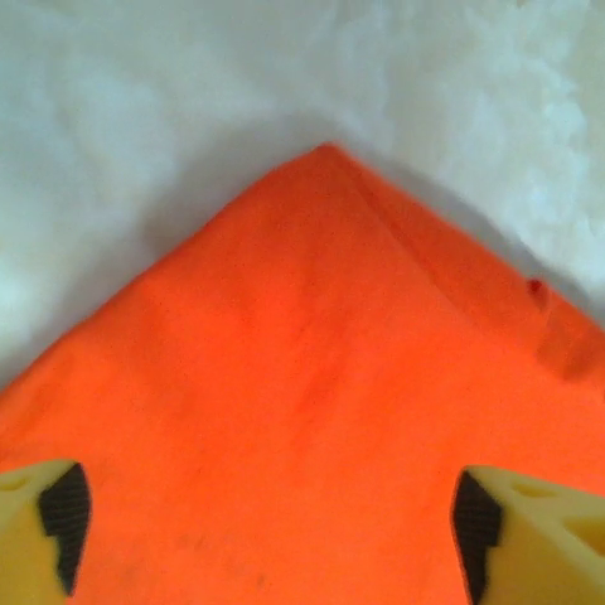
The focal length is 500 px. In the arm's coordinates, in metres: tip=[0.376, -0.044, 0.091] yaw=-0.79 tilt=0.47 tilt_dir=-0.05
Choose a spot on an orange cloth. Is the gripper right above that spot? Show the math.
Orange cloth: at (288, 416)
Where the gripper would land: (196, 387)
Offset right in the image ≈ 0.031 m
Offset up in the image ≈ -0.014 m
Image right, in the arm's axes = (cos(yaw), sin(yaw)) = (cos(-0.79), sin(-0.79)) = (0.704, -0.710)
Image up, in the arm's axes = (-sin(yaw), cos(yaw)) = (0.710, 0.704)
Move = offset right × image right + offset up × image up = 0.031 × (0.704, -0.710) + (-0.014) × (0.710, 0.704) = (0.012, -0.032) m
New position = tip + move = (0.376, -0.044) + (0.012, -0.032) = (0.388, -0.076) m
Length of the move = √(0.012² + (-0.032)²) = 0.034 m
Lined up (within 0.02 m)? 0.034 ≥ 0.02, so no
